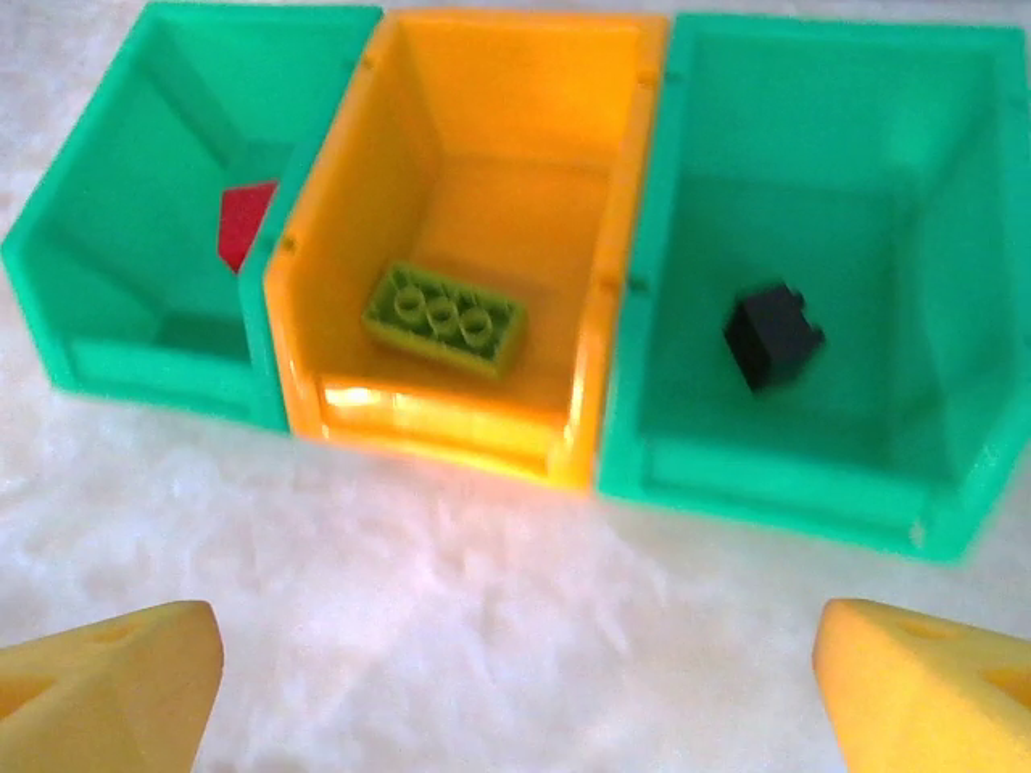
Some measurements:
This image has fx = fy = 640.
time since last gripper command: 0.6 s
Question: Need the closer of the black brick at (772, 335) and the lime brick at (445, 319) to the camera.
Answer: the black brick

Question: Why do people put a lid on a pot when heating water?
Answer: It traps heat and steam, so the water boils sooner.

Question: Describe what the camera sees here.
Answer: Three open plastic bins, two green with an orange one between them, sit side by side with one small toy block or piece in each, and two yellow gripper fingers show at the bottom corners.

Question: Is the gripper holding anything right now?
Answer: No, it's empty.

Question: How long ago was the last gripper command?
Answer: 0.6 s

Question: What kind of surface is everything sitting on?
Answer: A pale, mottled whitish surface.

